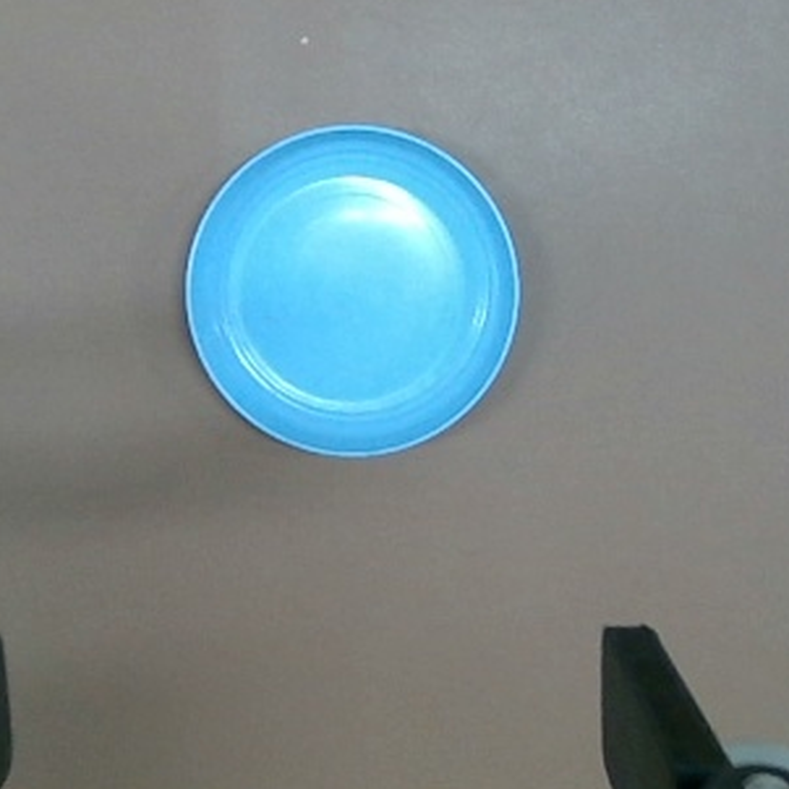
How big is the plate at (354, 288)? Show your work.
Actual span ≈ 19.8 cm
Edge pixels: (184, 291), (521, 291)
Apparent span = 521 - 184 = 337 px
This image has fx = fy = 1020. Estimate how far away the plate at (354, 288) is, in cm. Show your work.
Distance = focal length × actual span / apparent span = 1020 × 19.8 / 337 = 59.9 cm
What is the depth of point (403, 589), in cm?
63.6
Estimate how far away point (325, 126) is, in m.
0.61
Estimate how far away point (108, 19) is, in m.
0.60
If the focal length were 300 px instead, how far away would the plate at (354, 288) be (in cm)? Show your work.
Distance = focal length × actual span / apparent span = 300 × 19.8 / 337 = 17.6 cm
